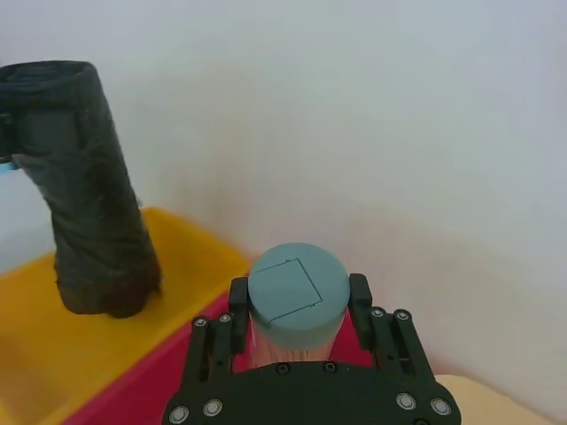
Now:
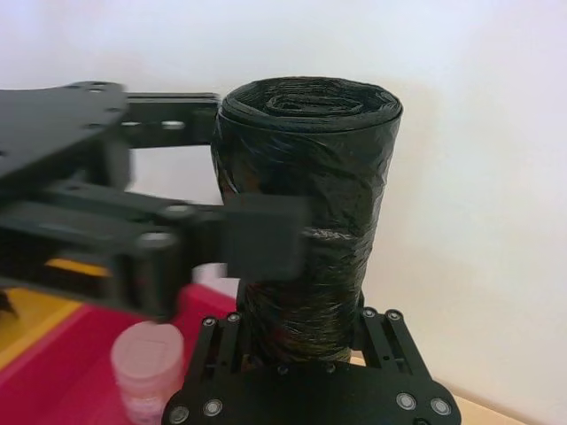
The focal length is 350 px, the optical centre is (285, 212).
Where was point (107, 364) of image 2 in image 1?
hidden
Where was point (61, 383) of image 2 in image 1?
hidden
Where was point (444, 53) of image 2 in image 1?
out of view
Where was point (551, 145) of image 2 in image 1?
out of view
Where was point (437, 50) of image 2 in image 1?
out of view
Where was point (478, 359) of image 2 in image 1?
out of view
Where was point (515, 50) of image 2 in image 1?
out of view
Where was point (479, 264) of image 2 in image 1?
out of view
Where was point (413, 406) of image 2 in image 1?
on the gripper
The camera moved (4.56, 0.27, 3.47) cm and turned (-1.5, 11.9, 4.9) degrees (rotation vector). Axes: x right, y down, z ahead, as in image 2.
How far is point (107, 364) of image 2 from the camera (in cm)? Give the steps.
Same point in image 1: hidden, so can't triangulate
Estimated depth ≈ 32.3 cm
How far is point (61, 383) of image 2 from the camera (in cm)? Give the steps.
Same point in image 1: hidden, so can't triangulate
Estimated depth ≈ 28.8 cm
